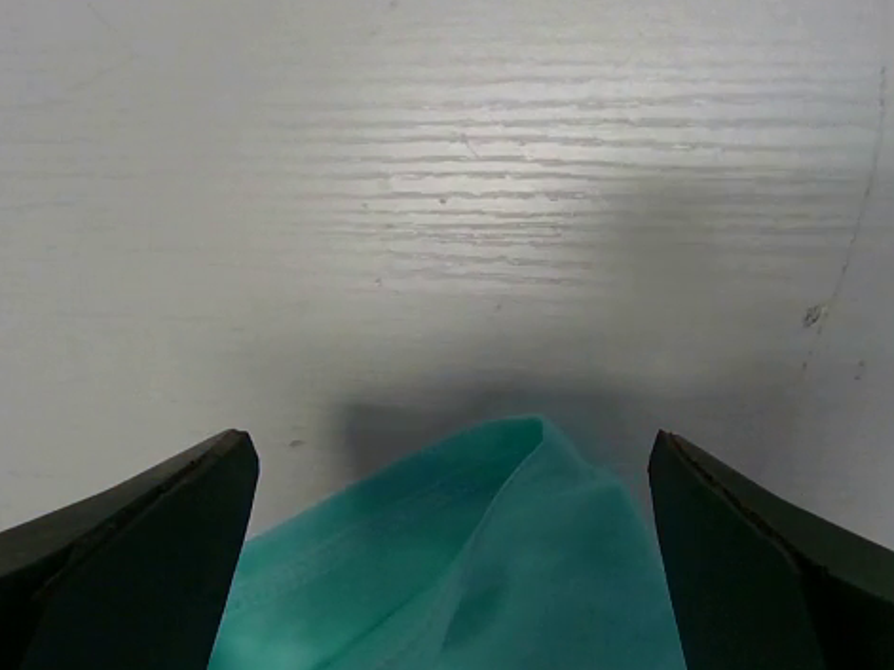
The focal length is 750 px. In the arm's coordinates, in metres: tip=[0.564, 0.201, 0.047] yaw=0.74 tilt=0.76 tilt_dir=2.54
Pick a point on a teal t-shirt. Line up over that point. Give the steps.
Teal t-shirt: at (447, 642)
Where the gripper would land: (479, 424)
Gap right in the image ≈ -0.008 m
Gap up in the image ≈ -0.056 m
Image right, in the arm's axes = (cos(yaw), sin(yaw)) = (cos(0.74), sin(0.74)) = (0.738, 0.674)
Image up, in the arm's axes = (-sin(yaw), cos(yaw)) = (-0.674, 0.738)
Move = gap right × image right + gap up × image up = -0.008 × (0.738, 0.674) + (-0.056) × (-0.674, 0.738) = (0.032, -0.047) m
Goal = tip + move = (0.564, 0.201) + (0.032, -0.047) = (0.596, 0.154) m
Length of the move = √(0.032² + (-0.047)²) = 0.057 m
Lined up before moving (within 0.02 m)? 0.057 ≥ 0.02, so no
